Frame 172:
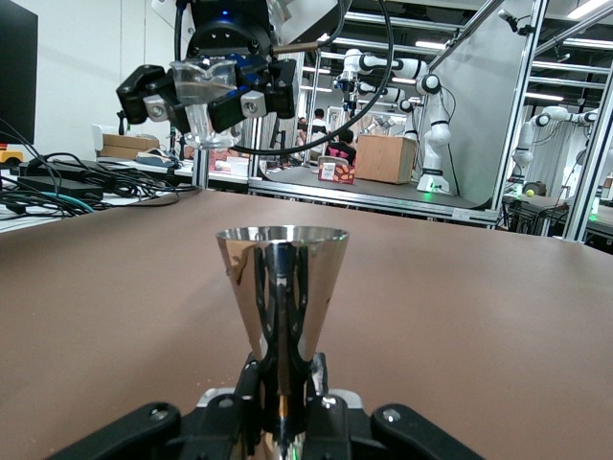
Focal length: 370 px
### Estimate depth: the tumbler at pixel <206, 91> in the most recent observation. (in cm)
Around 30.0 cm

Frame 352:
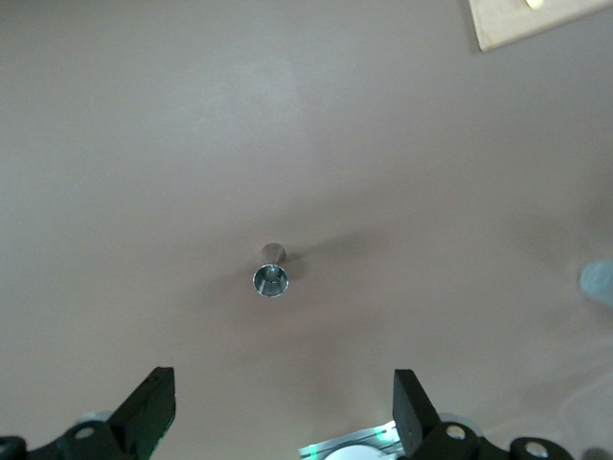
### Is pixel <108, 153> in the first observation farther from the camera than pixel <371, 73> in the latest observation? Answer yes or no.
Yes

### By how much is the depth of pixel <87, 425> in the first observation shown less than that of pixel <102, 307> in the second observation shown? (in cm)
40.2 cm

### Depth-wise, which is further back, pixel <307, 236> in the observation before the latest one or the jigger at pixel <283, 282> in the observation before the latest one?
Pixel <307, 236> in the observation before the latest one

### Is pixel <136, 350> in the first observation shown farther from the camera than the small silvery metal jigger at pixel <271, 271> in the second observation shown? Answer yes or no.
No

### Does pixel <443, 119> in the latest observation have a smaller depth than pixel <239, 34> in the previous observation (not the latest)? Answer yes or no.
No

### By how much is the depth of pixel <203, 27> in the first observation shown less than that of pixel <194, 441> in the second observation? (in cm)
37.8 cm

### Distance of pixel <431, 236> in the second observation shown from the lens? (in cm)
Around 63.0 cm

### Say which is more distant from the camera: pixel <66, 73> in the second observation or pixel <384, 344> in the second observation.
Pixel <384, 344> in the second observation

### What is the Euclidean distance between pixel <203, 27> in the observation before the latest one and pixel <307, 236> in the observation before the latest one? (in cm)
Around 27.2 cm

